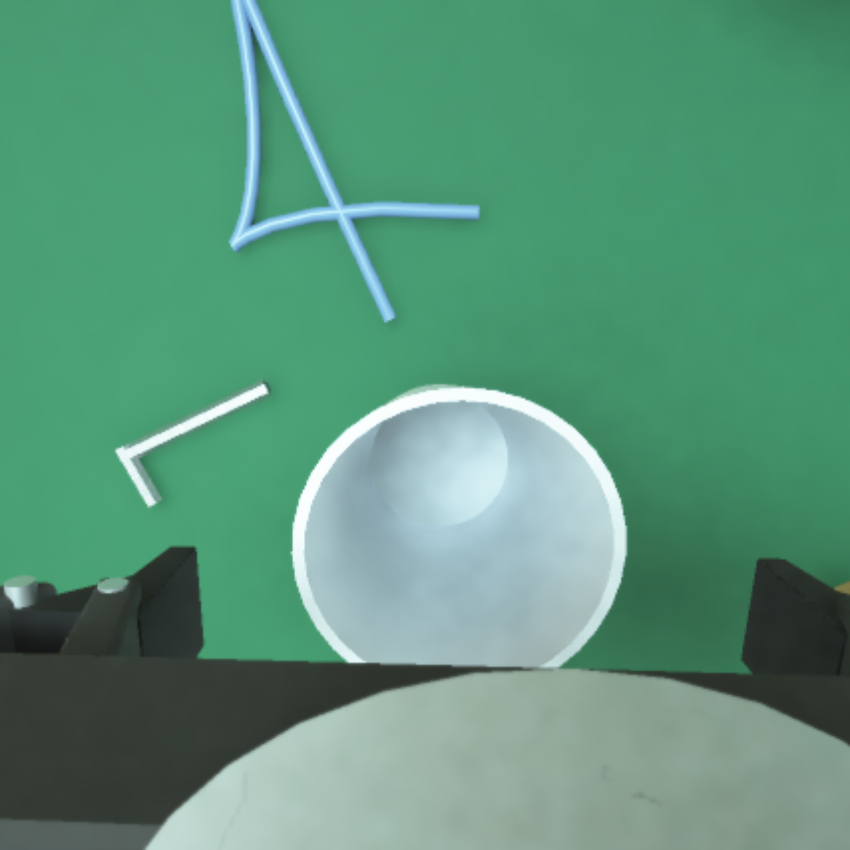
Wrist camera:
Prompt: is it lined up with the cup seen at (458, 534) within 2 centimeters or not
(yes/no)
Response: No.

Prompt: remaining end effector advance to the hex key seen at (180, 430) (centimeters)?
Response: 12.9 centimeters.

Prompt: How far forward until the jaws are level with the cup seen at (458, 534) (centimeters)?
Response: 12.5 centimeters.

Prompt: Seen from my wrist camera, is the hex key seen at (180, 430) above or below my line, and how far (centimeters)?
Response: Up by 0.5 centimeters.

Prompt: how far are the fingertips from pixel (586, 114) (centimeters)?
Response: 18.6 centimeters.

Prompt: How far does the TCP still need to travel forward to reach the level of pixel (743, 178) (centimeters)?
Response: 14.1 centimeters.

